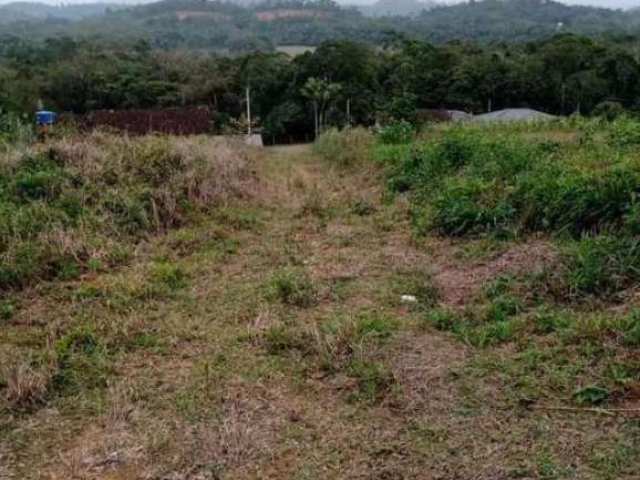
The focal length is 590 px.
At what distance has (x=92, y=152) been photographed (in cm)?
700

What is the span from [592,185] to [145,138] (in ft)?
19.7

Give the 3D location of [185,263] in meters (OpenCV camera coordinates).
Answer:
(-1.19, 0.21, 5.17)

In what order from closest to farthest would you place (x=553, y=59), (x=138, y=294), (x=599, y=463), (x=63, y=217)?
(x=599, y=463), (x=138, y=294), (x=63, y=217), (x=553, y=59)

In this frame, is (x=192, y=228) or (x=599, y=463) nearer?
(x=599, y=463)

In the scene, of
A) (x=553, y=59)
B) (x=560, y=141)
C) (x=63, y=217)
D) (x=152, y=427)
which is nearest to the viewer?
(x=152, y=427)

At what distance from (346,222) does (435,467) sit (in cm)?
421

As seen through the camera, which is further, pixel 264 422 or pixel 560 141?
pixel 560 141

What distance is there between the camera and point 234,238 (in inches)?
231

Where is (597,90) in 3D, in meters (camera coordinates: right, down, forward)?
(13.55, -7.30, 28.45)

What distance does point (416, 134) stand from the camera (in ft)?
34.9

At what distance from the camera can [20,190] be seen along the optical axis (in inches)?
234

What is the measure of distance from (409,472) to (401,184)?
5409mm

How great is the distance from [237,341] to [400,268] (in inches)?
68.0

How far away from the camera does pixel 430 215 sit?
5.93m

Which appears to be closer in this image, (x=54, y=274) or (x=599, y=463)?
(x=599, y=463)

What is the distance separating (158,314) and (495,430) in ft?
8.06

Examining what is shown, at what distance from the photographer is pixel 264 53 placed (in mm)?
33868

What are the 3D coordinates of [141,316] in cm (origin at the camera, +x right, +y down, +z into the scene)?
(-122, 52, 402)

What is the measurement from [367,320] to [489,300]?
2.94 ft

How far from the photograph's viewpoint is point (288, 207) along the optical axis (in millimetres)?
7235

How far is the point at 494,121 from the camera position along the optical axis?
10996 millimetres

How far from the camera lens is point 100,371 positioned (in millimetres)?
3324
